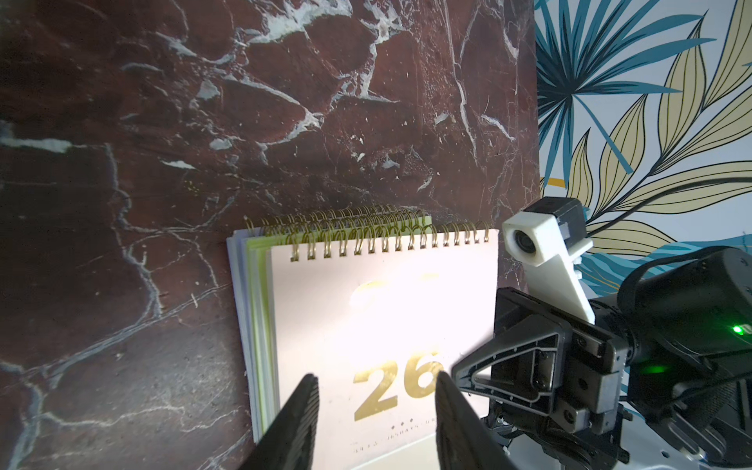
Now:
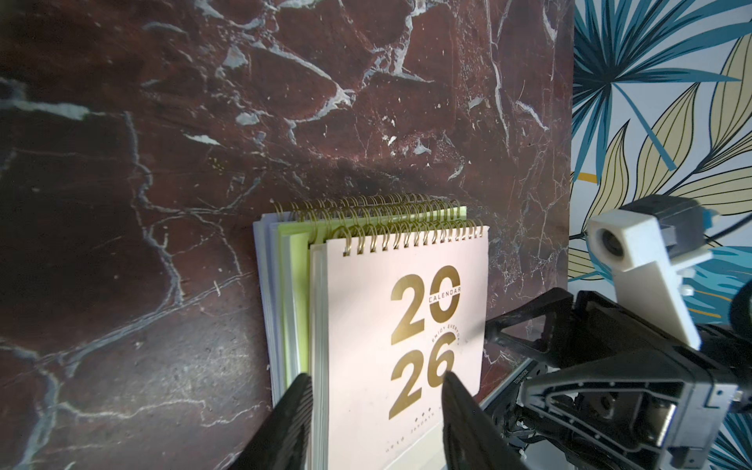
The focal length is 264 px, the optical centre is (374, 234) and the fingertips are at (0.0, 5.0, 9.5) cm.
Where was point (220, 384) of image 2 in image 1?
[198, 390]
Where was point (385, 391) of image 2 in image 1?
[347, 392]
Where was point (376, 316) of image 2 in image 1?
[334, 317]
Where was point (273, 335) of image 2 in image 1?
[248, 342]
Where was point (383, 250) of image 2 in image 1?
[343, 258]
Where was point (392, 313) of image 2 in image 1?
[352, 315]
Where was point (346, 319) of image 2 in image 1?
[301, 320]
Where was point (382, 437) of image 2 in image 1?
[348, 437]
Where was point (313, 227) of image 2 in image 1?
[279, 240]
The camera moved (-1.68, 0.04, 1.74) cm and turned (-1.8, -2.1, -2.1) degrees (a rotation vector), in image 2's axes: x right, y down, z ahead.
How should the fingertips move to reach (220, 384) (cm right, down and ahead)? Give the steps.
Match in image 1: (198, 390)
Lens distortion: small
With the camera's turn undone = (198, 390) rotated by (1.8, 2.1, 2.1) degrees = (209, 369)
Disparity in y = 369 − 384 = -15 px
Pixels from centre = 369 − 234 = 135 px
Depth = (focal length × move down − pixels from centre × move ahead) ÷ disparity = (264 × 0.04 − 135 × 1.74) ÷ (-15) = (10.56 − 234.9) ÷ (-15) = -224.34 ÷ (-15) = 15.0 cm
Right of the camera ≈ -8.9 cm
Down from the camera ≈ 8.1 cm
Offset = (right, down, depth) − fingertips = (-8.9, 8.1, 15.0) − (0.0, 5.0, 9.5) = (-8.9, 3.1, 5.5) cm
Between the fingers? no
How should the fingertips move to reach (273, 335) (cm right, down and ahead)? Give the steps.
Match in image 1: (248, 342)
Lens distortion: small
With the camera's turn undone = (248, 342) rotated by (1.8, 2.1, 2.1) degrees = (257, 326)
Disparity in x = 257 − 273 = -16 px
Pixels from centre = 257 − 374 = -117 px
Depth = (focal length × move right − pixels from centre × move ahead) ÷ disparity = (264 × (-1.68) − (-117) × 1.74) ÷ (-16) = (-443.52 − (-203.58)) ÷ (-16) = -239.94 ÷ (-16) = 15.0 cm
Right of the camera ≈ -5.8 cm
Down from the camera ≈ 5.4 cm
Offset = (right, down, depth) − fingertips = (-5.8, 5.4, 15.0) − (0.0, 5.0, 9.5) = (-5.8, 0.4, 5.5) cm
Between the fingers? no
